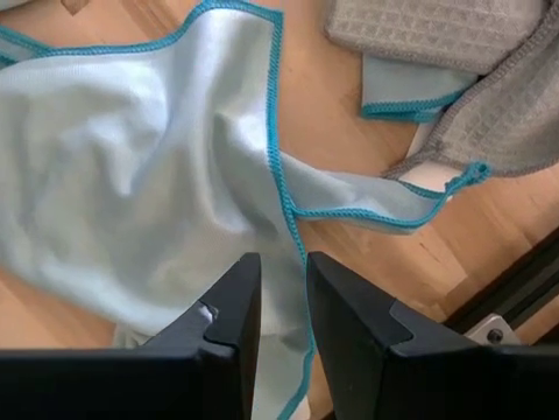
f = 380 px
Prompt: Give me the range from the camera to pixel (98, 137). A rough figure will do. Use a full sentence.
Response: The depth of pixel (98, 137) is 0.18 meters.

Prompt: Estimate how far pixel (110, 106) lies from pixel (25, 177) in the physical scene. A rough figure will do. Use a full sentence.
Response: In the real scene, pixel (25, 177) and pixel (110, 106) are separated by 0.06 meters, point to point.

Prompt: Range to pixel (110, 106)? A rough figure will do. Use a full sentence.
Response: The image puts pixel (110, 106) at a depth of 0.19 meters.

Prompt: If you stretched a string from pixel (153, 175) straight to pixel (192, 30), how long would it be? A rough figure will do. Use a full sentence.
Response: The 3D distance between pixel (153, 175) and pixel (192, 30) comes to 0.08 meters.

